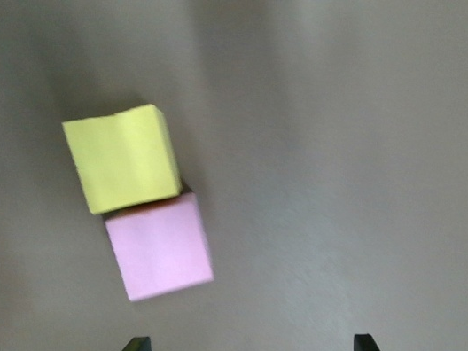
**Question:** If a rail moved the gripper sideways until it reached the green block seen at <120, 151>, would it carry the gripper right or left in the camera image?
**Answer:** Left.

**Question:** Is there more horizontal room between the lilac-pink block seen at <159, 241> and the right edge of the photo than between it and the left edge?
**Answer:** Yes.

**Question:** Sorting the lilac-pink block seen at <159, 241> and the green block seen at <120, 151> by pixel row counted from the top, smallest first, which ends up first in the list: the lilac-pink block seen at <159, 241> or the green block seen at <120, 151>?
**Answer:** The green block.

